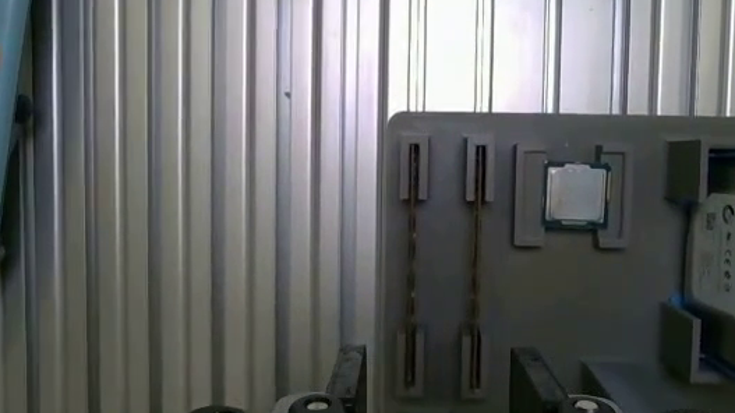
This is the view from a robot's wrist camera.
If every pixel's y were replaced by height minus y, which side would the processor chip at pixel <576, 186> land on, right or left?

right

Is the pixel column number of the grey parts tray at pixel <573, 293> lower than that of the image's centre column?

no

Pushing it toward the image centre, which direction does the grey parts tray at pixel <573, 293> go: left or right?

left

